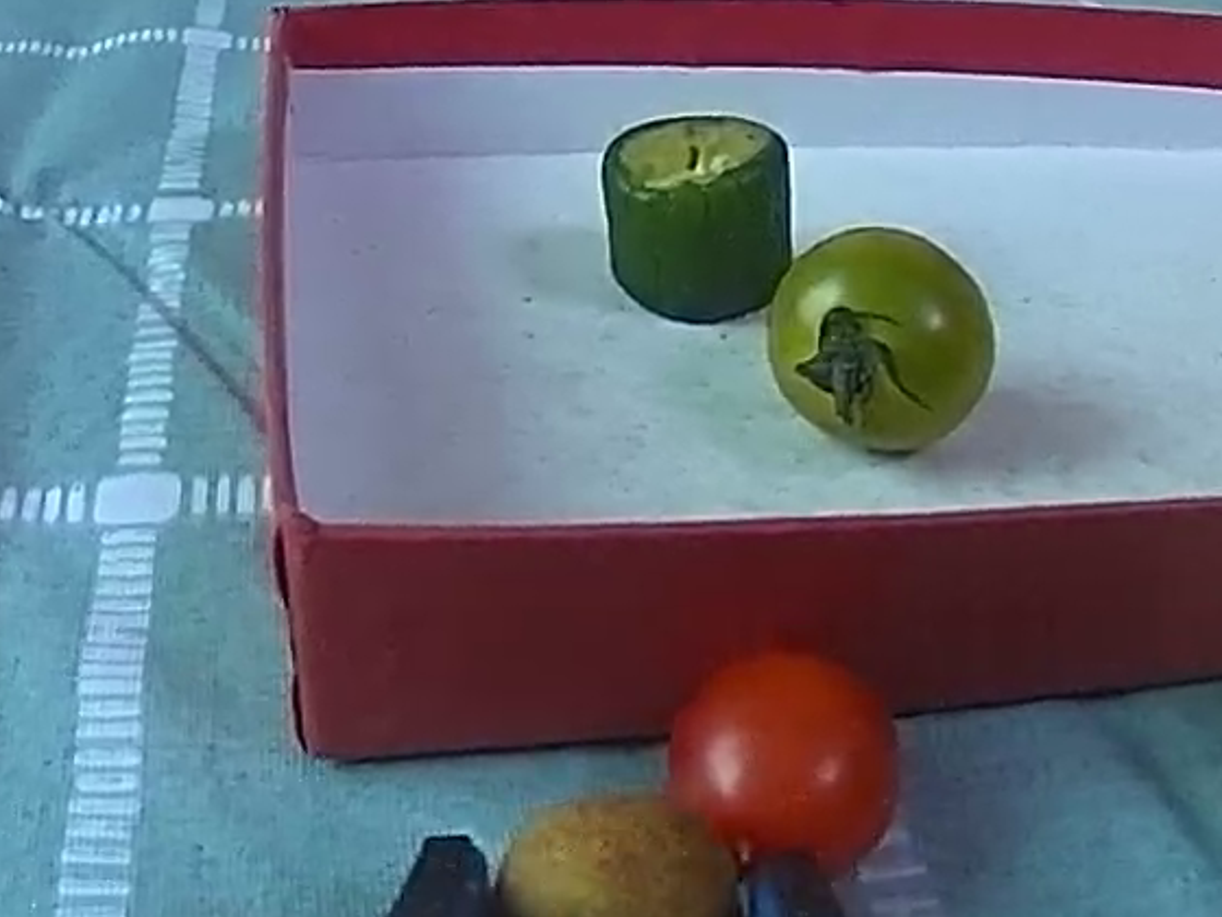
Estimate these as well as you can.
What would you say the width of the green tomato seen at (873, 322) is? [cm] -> Approximately 3.4cm.
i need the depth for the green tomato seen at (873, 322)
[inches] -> 9.2in, roughly.
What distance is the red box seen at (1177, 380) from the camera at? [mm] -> Estimated at 280mm.
